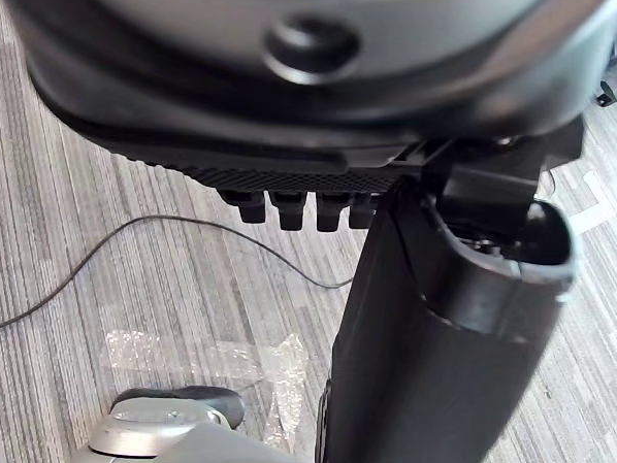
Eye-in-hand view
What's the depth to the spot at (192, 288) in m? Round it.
Estimated at 0.59 meters.
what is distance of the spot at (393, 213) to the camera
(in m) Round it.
About 0.06 meters from the camera.
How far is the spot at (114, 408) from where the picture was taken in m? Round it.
Roughly 0.47 meters.
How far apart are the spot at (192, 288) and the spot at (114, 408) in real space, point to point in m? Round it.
That's roughly 0.22 meters.
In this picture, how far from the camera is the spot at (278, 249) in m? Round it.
I'd say 0.66 meters.
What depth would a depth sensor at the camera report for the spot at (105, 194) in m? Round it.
About 0.60 meters.
